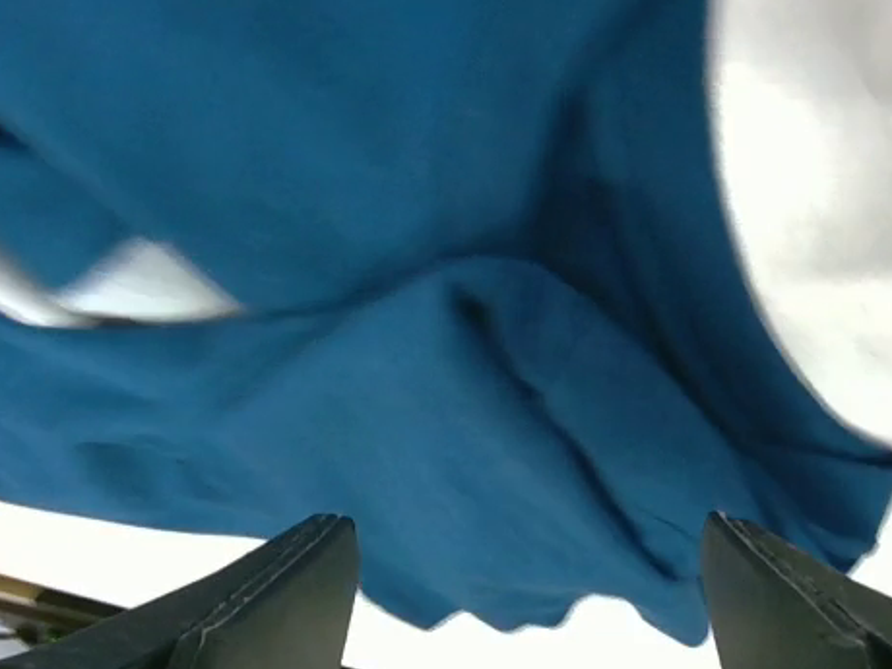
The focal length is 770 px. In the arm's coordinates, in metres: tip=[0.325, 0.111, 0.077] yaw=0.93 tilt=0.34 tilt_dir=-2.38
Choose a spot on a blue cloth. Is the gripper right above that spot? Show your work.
Blue cloth: at (501, 357)
Spot straight below the gripper: (589, 351)
Gap right in the picture ≈ -0.021 m
Gap up in the picture ≈ -0.003 m
Picture right, in the arm's axes = (cos(yaw), sin(yaw)) = (cos(0.93), sin(0.93)) = (0.598, 0.802)
Picture up, in the arm's axes = (-sin(yaw), cos(yaw)) = (-0.802, 0.598)
Move = gap right · picture right + gap up · picture up = -0.021 · (0.598, 0.802) + (-0.003) · (-0.802, 0.598) = (-0.010, -0.019) m
Target = tip + move = (0.325, 0.111) + (-0.010, -0.019) = (0.315, 0.092) m
Length of the move = √((-0.010)² + (-0.019)²) = 0.021 m
Lined up (within 0.02 m)? 0.021 ≥ 0.02, so no
